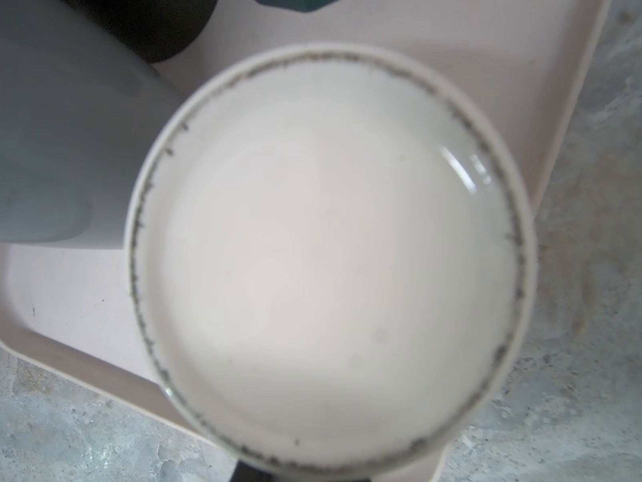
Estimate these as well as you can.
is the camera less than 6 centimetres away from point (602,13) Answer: nope
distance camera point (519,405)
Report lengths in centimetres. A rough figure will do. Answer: 13 centimetres
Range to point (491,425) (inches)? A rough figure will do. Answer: 5 inches
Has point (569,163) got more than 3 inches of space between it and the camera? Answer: yep
